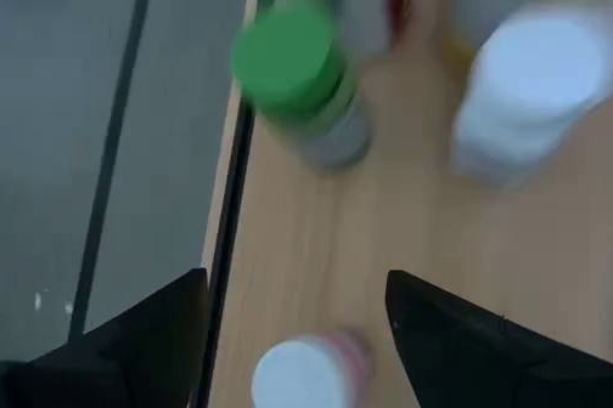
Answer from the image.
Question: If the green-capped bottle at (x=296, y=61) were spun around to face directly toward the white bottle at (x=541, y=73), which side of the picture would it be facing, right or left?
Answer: right

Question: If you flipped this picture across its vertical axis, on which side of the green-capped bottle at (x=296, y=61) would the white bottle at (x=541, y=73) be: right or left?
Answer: left

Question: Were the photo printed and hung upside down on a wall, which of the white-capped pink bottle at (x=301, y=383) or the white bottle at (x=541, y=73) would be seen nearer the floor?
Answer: the white bottle

